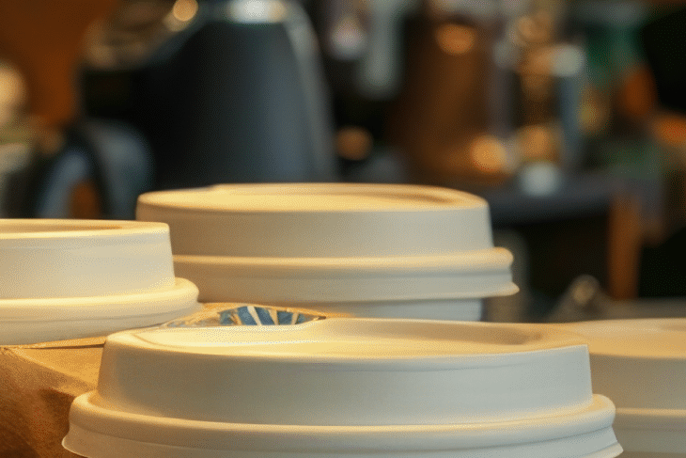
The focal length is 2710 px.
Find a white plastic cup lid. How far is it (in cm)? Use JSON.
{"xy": [348, 400], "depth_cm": 47.5}
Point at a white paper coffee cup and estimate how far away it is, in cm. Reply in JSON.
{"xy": [336, 246], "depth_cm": 56.5}
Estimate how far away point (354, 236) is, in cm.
56.5
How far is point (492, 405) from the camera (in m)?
0.481
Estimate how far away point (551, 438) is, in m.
0.483
